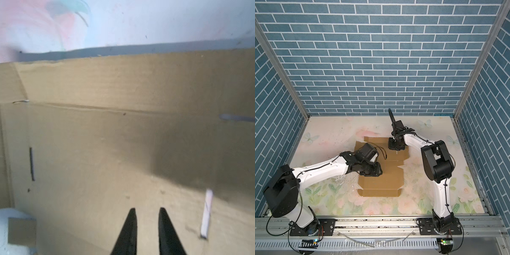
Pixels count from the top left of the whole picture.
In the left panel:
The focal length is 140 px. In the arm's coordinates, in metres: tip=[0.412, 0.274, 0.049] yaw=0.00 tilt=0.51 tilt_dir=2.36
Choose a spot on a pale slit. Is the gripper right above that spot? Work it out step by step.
Pale slit: pixel (207, 212)
Spot straight below the gripper: (158, 191)
Error right in the picture ≈ 0.040 m
Error up in the picture ≈ -0.009 m
Picture right, in the arm's axes = (cos(yaw), sin(yaw)) = (cos(0.00), sin(0.00)) = (1.000, 0.000)
Picture up, in the arm's axes = (-sin(yaw), cos(yaw)) = (0.000, 1.000)
Move = error right · picture right + error up · picture up = 0.040 · (1.000, 0.000) + (-0.009) · (0.000, 1.000) = (0.040, -0.009) m
Target = tip + move = (0.412, 0.274) + (0.040, -0.009) = (0.452, 0.265) m
Length of the move = √(0.040² + (-0.009)²) = 0.041 m
Lined up (within 0.02 m)? 0.041 ≥ 0.02, so no
